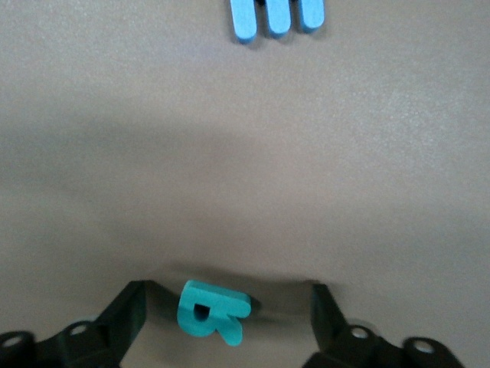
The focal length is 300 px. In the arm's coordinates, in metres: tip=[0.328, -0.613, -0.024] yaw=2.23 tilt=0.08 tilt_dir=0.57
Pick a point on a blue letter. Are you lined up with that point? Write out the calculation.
Blue letter: pixel (210, 308)
Going straight down, the gripper lands at: (228, 299)
Offset right in the picture ≈ -0.007 m
Offset up in the picture ≈ 0.011 m, ignoring height (the point only appears below the landing spot because of the viewpoint)
Picture right, in the arm's axes = (cos(yaw), sin(yaw)) = (cos(2.23), sin(2.23)) = (-0.612, 0.790)
Picture up, in the arm's axes = (-sin(yaw), cos(yaw)) = (-0.790, -0.612)
Move = offset right × picture right + offset up × picture up = -0.007 × (-0.612, 0.790) + 0.011 × (-0.790, -0.612) = (-0.004, -0.012) m
New position = tip + move = (0.328, -0.613) + (-0.004, -0.012) = (0.324, -0.625) m
Distance to move = √((-0.004)² + (-0.012)²) = 0.013 m
Lined up (within 0.02 m)? 0.013 < 0.02, so yes
